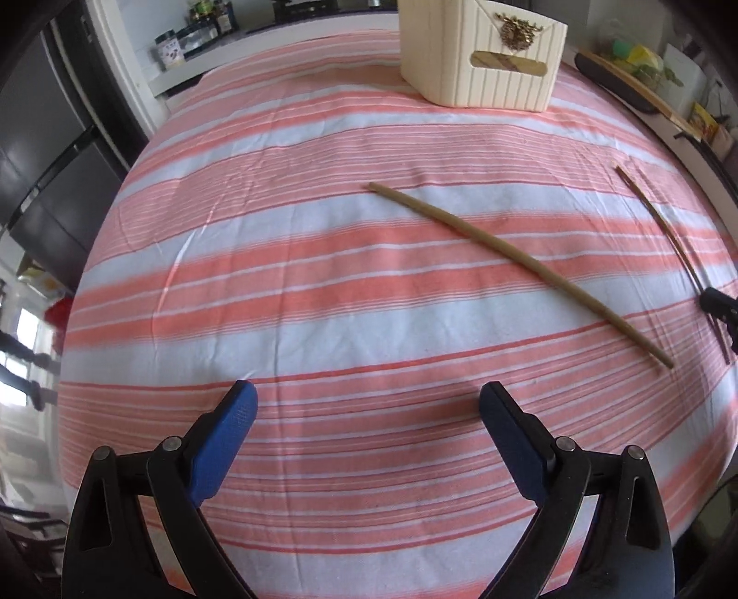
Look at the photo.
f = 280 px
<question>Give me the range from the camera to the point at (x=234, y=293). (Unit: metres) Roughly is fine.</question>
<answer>0.14</answer>
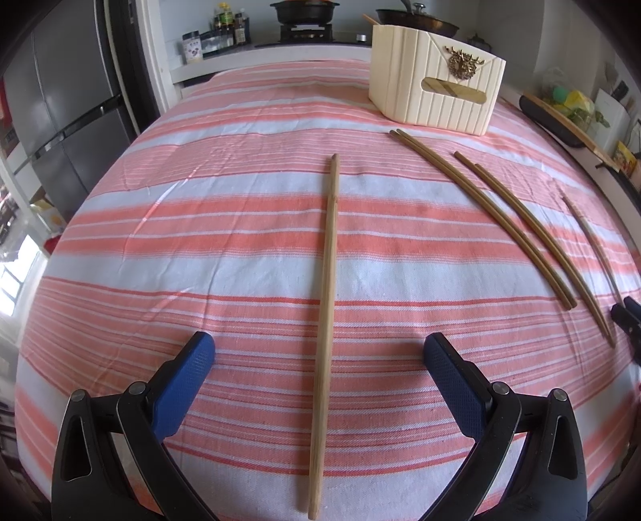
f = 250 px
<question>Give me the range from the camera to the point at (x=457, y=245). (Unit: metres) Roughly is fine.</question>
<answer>0.14</answer>
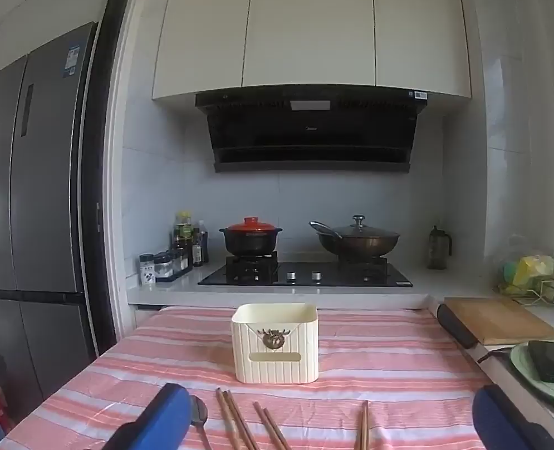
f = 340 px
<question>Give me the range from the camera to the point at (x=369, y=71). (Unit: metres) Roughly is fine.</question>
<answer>1.18</answer>
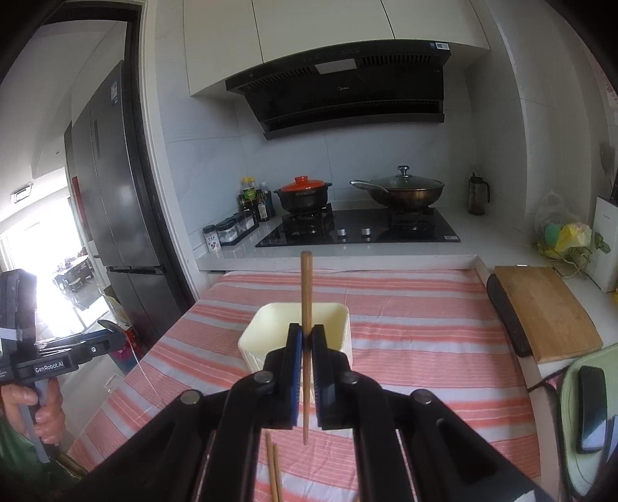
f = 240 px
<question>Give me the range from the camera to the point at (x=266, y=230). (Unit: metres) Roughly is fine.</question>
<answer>1.10</answer>
